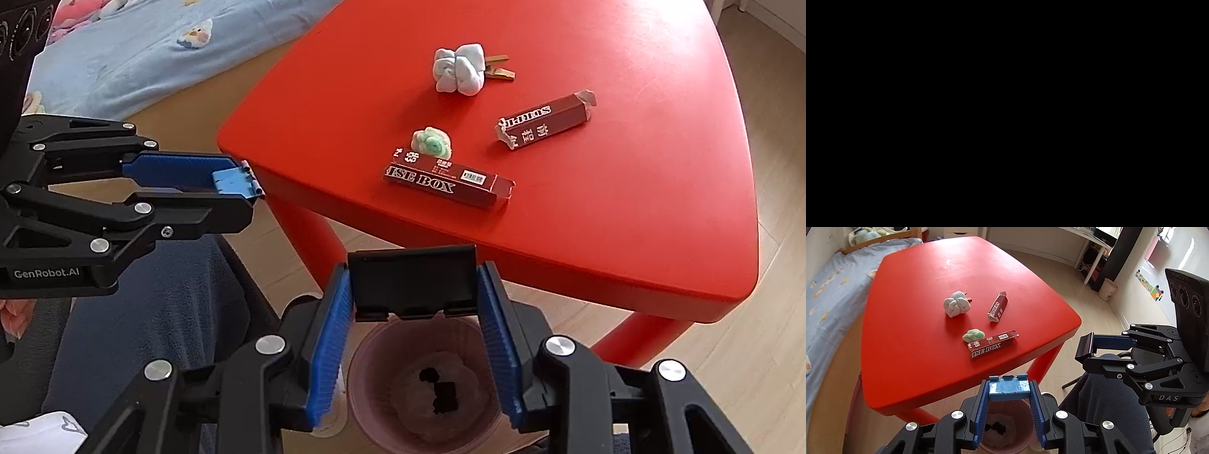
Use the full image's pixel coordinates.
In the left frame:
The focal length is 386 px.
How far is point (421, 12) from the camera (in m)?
0.463
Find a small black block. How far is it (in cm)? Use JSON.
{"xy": [412, 281], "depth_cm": 12.0}
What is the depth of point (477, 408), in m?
0.548
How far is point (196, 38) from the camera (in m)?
0.666
